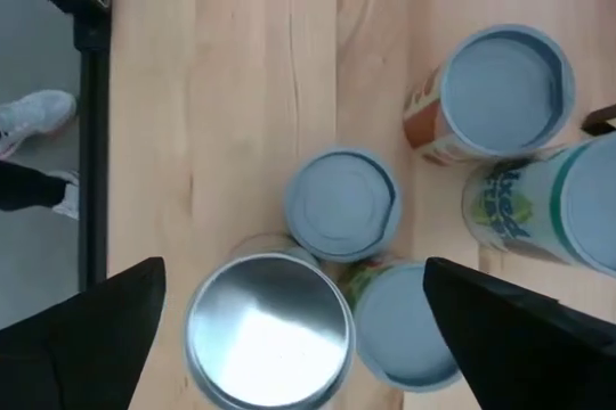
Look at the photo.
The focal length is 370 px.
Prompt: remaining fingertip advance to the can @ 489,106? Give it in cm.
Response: The can @ 489,106 is 9.7 cm ahead.

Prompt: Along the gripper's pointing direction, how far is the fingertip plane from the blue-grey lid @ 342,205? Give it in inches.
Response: 4.1 in in the pointing direction.

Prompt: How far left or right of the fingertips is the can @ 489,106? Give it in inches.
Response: Roughly 4.1 in to the right.

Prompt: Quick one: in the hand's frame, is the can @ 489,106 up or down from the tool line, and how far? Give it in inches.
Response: Move 1.5 in up.

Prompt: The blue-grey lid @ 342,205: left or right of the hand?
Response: Right.

